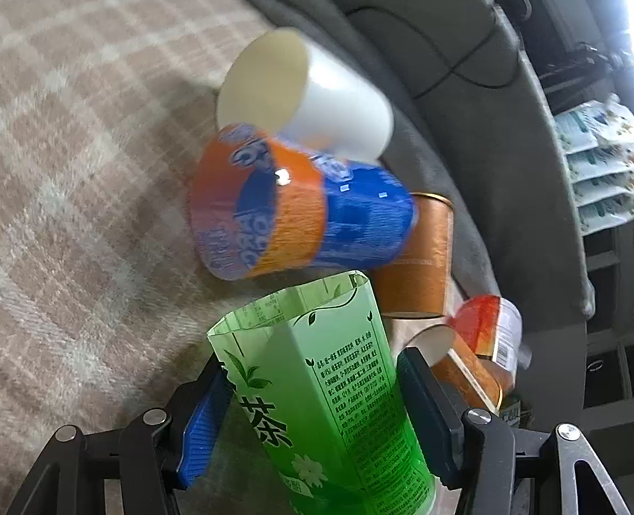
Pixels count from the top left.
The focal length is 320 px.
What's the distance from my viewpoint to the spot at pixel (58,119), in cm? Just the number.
9.8
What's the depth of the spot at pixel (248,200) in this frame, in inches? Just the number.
4.5
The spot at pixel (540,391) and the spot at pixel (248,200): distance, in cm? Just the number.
86.6
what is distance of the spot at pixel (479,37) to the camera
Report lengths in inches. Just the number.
9.4
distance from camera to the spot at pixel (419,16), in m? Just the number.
0.244
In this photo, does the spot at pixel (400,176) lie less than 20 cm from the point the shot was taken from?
Nope.
